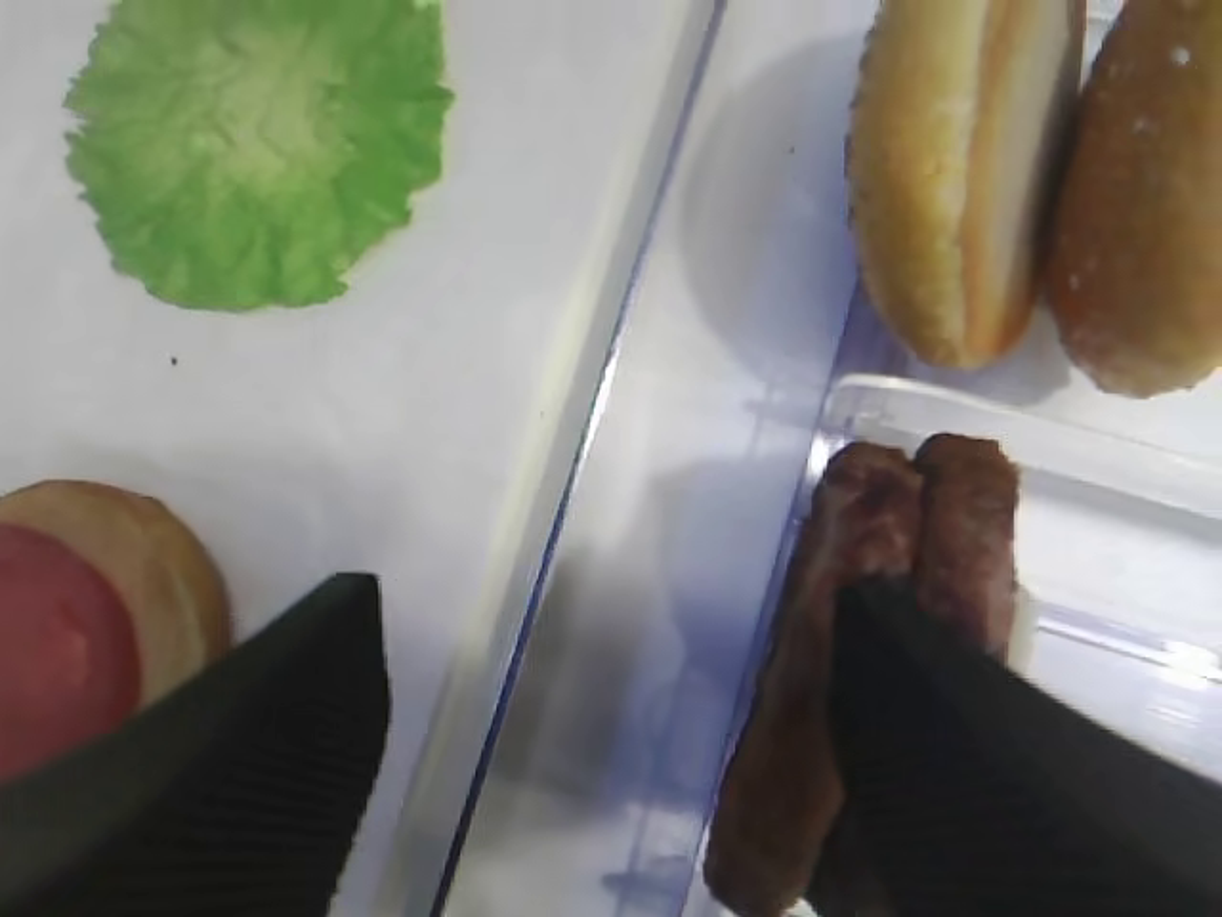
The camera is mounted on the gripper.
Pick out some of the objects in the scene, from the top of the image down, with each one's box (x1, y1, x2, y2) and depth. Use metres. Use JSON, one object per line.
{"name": "round brown bun", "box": [848, 0, 1085, 369], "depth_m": 0.149}
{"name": "round brown bun", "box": [1048, 0, 1222, 397], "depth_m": 0.156}
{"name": "green lettuce leaf", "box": [67, 0, 453, 311], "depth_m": 0.267}
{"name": "clear plastic tray", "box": [479, 294, 1222, 917], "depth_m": 0.219}
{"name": "brown sausage", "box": [915, 434, 1020, 657], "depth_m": 0.138}
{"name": "brown sausage", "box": [705, 443, 922, 917], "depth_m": 0.136}
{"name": "round brown bun", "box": [0, 481, 231, 707], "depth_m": 0.237}

